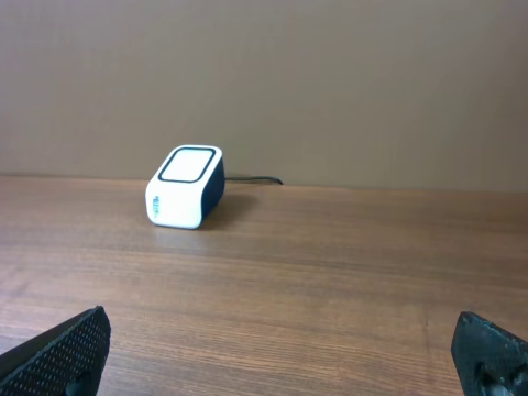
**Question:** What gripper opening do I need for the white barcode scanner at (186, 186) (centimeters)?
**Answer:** I'd say 11.2 centimeters.

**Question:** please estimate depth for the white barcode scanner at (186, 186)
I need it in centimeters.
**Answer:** The camera is 49.9 centimeters from the white barcode scanner at (186, 186).

